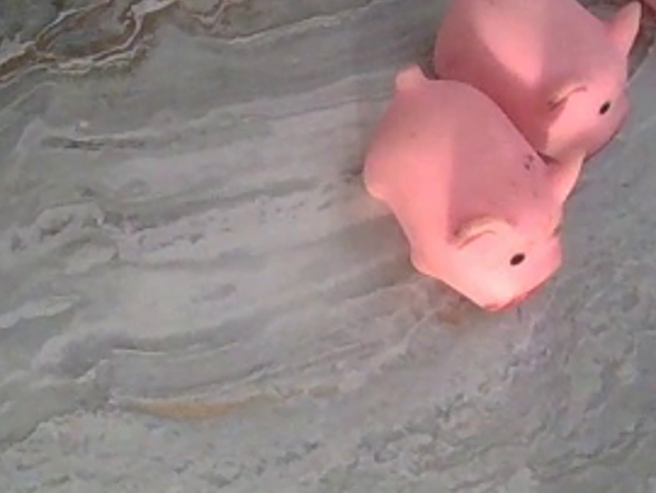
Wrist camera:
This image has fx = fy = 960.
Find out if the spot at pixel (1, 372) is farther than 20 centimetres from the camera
No.
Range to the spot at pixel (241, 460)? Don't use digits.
Eighteen centimetres.
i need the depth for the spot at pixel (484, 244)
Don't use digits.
Eighteen centimetres.
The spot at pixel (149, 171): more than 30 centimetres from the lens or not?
No.
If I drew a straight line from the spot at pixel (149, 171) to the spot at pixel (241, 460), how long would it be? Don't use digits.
Six centimetres.
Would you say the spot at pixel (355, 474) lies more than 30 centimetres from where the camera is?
No.
